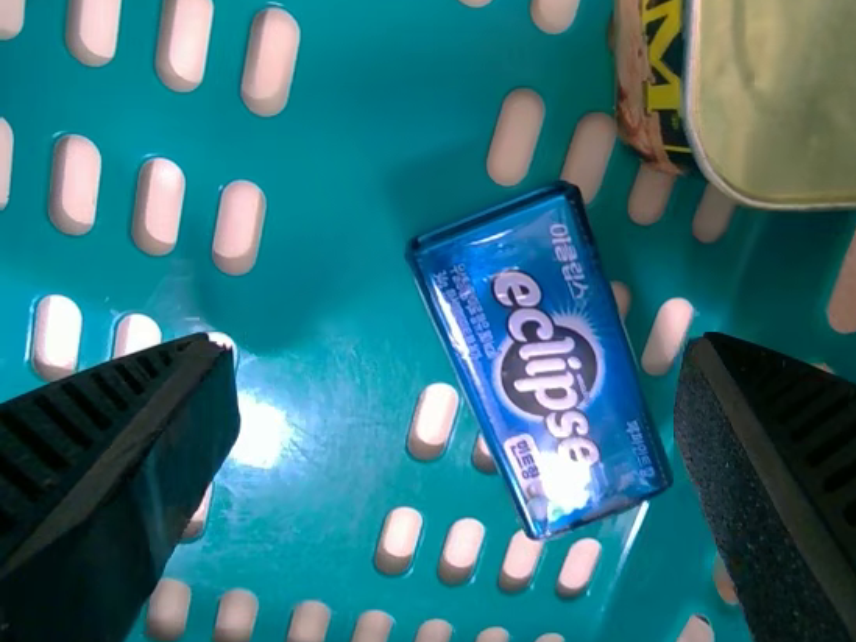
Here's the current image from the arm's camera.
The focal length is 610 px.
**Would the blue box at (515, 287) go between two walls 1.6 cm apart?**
no

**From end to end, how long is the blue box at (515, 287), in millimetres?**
around 77 mm

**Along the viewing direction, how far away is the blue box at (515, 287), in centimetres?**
around 13.0 cm

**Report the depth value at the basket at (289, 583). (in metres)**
around 0.169 m

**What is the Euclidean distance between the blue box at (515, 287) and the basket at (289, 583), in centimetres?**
around 11.0 cm

